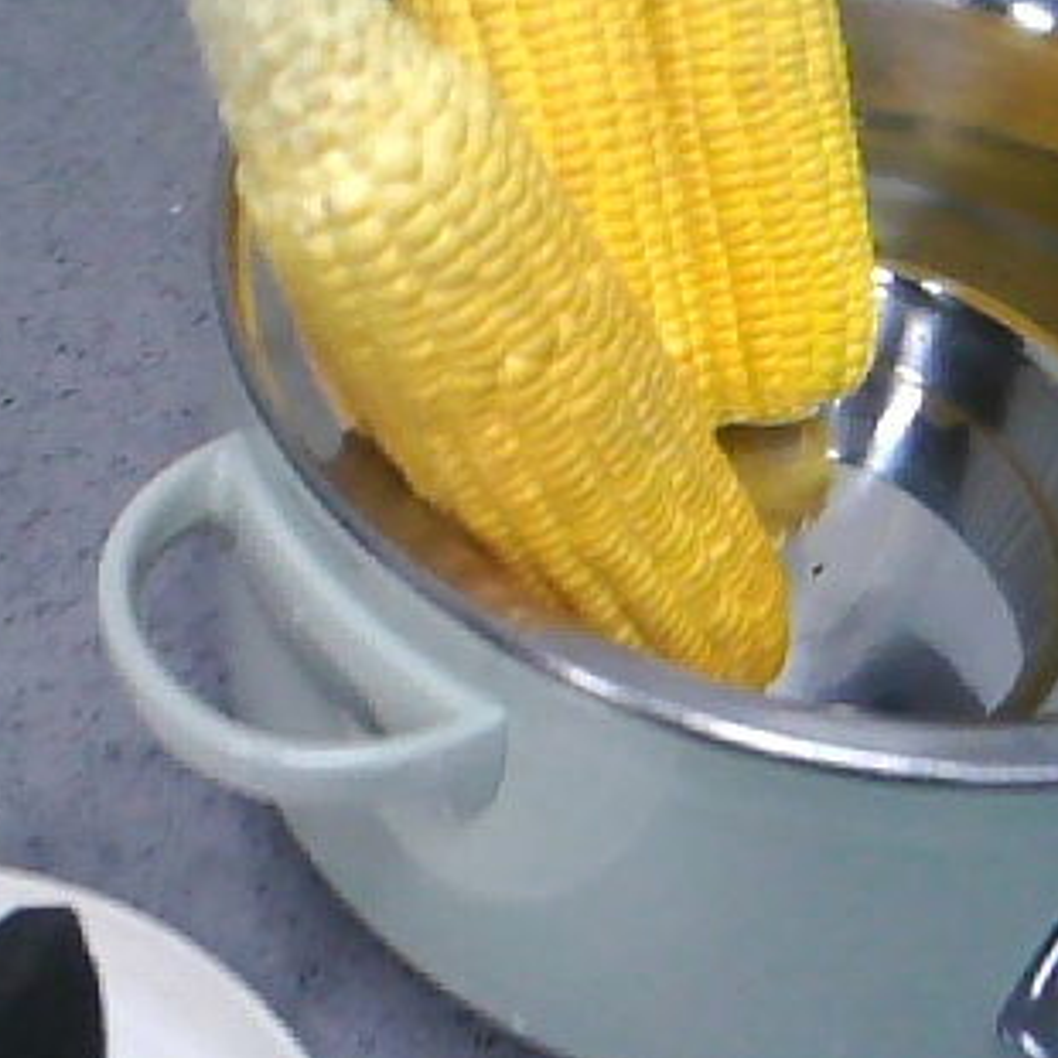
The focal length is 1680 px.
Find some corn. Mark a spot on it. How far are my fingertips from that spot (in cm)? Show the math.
Where the fingertips would meet: at (620, 989), depth ~ 12.0 cm
Corn: at (476, 329), depth ~ 23.8 cm
Ahead = object depth - fingertip depth = 23.8 - 12.0 = 11.8 cm
Right of the fingertips ~ -2.0 cm
Down from the fingertips ~ -6.4 cm
Total distance = sqrt(ahead**2 + right**2 + down**2) = sqrt(11.8**2 + (-2.0)**2 + (-6.4)**2) = 13.6 cm
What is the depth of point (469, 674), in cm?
25.3
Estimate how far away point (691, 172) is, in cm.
35.3
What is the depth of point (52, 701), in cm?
38.9
